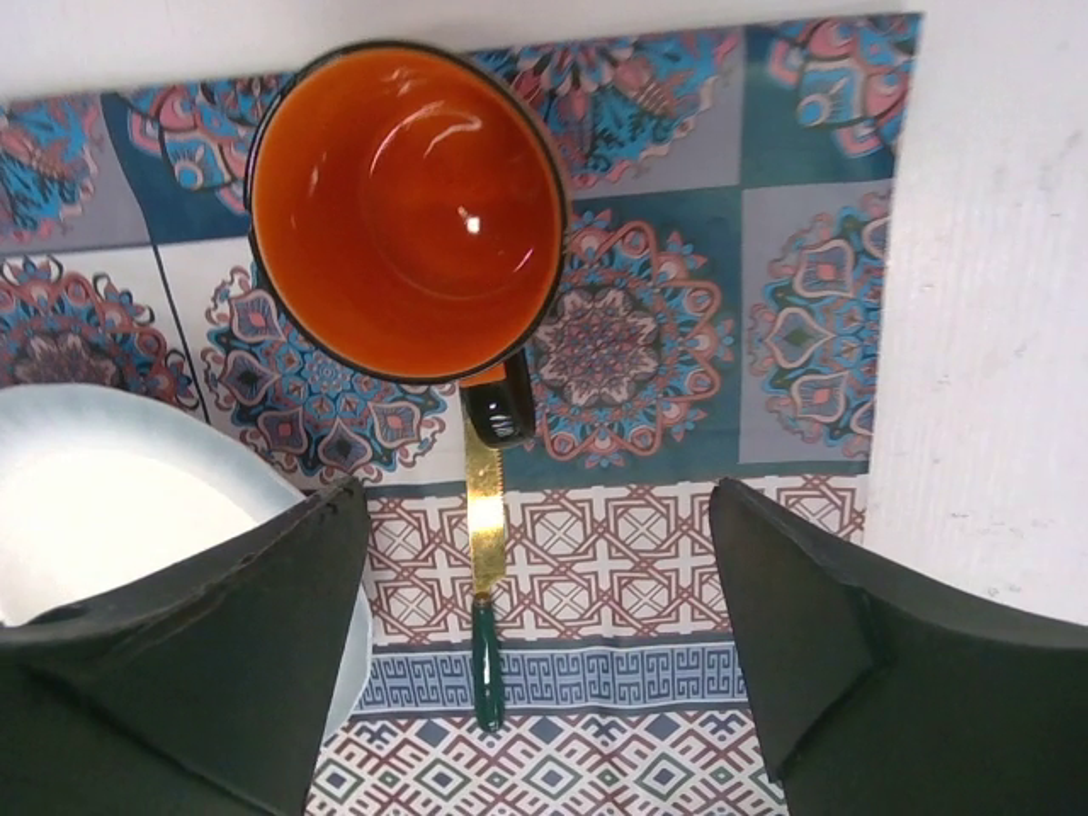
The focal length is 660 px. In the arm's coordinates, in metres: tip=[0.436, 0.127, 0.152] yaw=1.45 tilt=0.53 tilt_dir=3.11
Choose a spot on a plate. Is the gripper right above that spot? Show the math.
Plate: pixel (107, 468)
Where the gripper would land: (560, 344)
Error right in the image ≈ -0.196 m
Error up in the image ≈ -0.054 m
Image right, in the arm's axes = (cos(yaw), sin(yaw)) = (cos(1.45), sin(1.45)) = (0.121, 0.993)
Image up, in the arm's axes = (-sin(yaw), cos(yaw)) = (-0.993, 0.121)
Move = error right · image right + error up · image up = -0.196 · (0.121, 0.993) + (-0.054) · (-0.993, 0.121) = (0.030, -0.201) m
Target = tip + move = (0.436, 0.127) + (0.030, -0.201) = (0.466, -0.074) m
Distance to move = √(0.030² + (-0.201)²) = 0.203 m
Lined up (within 0.02 m)? 0.203 ≥ 0.02, so no
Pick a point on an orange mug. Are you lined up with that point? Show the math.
Orange mug: pixel (405, 194)
Where the gripper would land: (560, 344)
Error right in the image ≈ -0.057 m
Error up in the image ≈ 0.060 m
Image right, in the arm's axes = (cos(yaw), sin(yaw)) = (cos(1.45), sin(1.45)) = (0.121, 0.993)
Image up, in the arm's axes = (-sin(yaw), cos(yaw)) = (-0.993, 0.121)
Move = error right · image right + error up · image up = -0.057 · (0.121, 0.993) + 0.060 · (-0.993, 0.121) = (-0.066, -0.049) m
Target = tip + move = (0.436, 0.127) + (-0.066, -0.049) = (0.370, 0.078) m
Distance to move = √((-0.066)² + (-0.049)²) = 0.082 m
Lined up (within 0.02 m)? 0.082 ≥ 0.02, so no
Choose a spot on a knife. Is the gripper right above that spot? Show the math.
Knife: pixel (493, 709)
Where the gripper would land: (560, 344)
Error right in the image ≈ -0.033 m
Error up in the image ≈ -0.194 m
Image right, in the arm's axes = (cos(yaw), sin(yaw)) = (cos(1.45), sin(1.45)) = (0.121, 0.993)
Image up, in the arm's axes = (-sin(yaw), cos(yaw)) = (-0.993, 0.121)
Move = error right · image right + error up · image up = -0.033 · (0.121, 0.993) + (-0.194) · (-0.993, 0.121) = (0.189, -0.056) m
Target = tip + move = (0.436, 0.127) + (0.189, -0.056) = (0.625, 0.071) m
Distance to move = √(0.189² + (-0.056)²) = 0.197 m
Lined up (within 0.02 m)? 0.197 ≥ 0.02, so no
